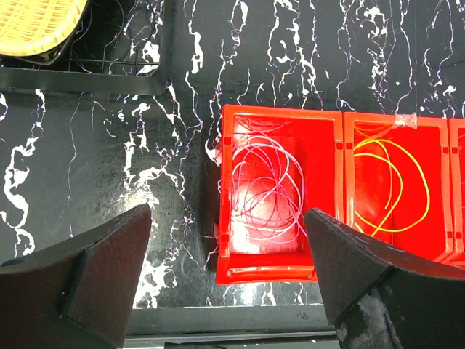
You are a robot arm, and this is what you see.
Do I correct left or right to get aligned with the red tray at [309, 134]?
right
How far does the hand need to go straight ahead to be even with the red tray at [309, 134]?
166 millimeters
